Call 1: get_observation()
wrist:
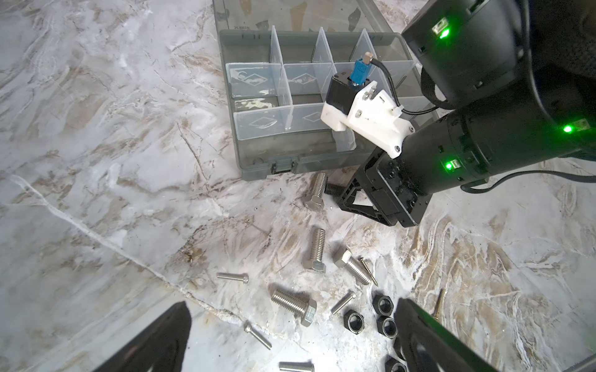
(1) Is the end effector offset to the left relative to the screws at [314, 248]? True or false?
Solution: True.
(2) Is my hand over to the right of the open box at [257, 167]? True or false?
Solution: True.
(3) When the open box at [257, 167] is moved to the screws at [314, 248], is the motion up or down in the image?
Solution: Down.
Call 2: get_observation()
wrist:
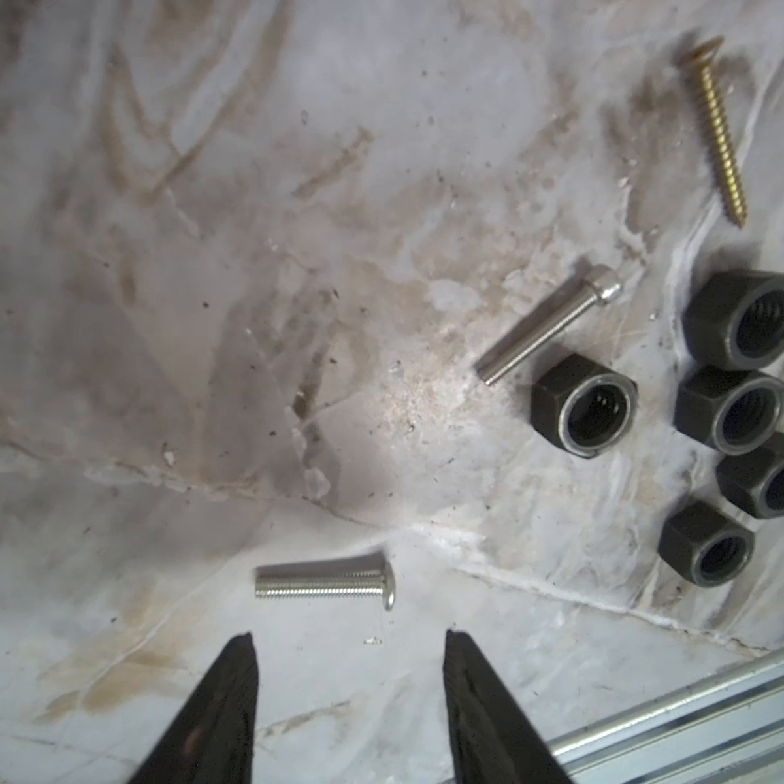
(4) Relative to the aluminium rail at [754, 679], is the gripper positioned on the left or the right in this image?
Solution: Left.
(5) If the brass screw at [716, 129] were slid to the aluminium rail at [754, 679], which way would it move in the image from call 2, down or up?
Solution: Down.
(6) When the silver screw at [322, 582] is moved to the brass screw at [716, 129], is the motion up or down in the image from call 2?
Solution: Up.
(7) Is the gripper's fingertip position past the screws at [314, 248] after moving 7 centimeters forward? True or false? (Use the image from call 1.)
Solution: False.
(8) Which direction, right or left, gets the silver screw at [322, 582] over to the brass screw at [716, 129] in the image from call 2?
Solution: Right.
